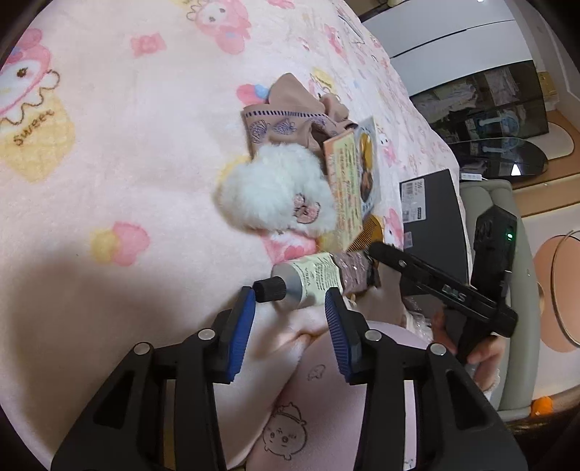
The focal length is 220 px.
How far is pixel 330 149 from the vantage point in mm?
146

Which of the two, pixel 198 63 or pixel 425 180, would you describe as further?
pixel 425 180

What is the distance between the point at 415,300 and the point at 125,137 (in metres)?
0.37

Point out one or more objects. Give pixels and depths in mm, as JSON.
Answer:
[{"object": "black cap", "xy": [270, 290], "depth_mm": 116}, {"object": "folded pink cloth", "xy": [286, 120], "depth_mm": 146}, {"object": "blanket", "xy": [109, 145], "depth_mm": 72}, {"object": "white fluffy toy", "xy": [276, 192], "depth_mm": 119}]

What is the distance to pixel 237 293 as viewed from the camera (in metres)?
0.11

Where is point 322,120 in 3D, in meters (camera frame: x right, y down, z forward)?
(0.027, -0.091, 0.157)

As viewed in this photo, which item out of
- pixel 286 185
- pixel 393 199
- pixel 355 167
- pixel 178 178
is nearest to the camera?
pixel 178 178

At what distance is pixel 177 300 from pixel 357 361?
3.15 inches

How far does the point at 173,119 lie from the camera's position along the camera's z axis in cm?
10.2

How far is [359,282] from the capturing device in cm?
18.1

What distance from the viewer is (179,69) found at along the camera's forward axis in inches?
4.06

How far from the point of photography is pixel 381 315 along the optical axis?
0.23 metres

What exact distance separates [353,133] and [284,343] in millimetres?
173

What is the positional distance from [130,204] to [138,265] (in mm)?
28

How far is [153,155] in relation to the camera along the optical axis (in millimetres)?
92

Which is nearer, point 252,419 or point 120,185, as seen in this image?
point 120,185

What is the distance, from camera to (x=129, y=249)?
7.8 centimetres

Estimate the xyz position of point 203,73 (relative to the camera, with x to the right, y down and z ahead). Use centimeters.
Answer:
(-5.9, -11.4, 11.7)
